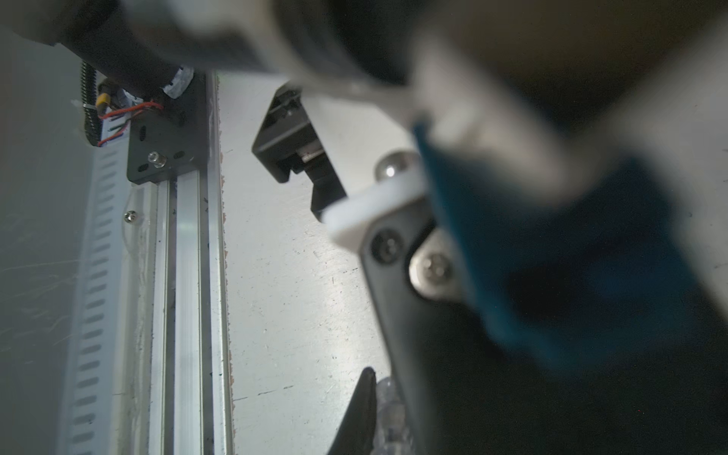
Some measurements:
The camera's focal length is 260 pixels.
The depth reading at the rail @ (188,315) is 0.188 m.
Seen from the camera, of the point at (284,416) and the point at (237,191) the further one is the point at (237,191).
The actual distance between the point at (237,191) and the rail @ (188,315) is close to 0.096 m.
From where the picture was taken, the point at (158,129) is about 0.231 m away.
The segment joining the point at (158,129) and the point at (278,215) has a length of 0.149 m.
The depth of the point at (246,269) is 0.190 m.
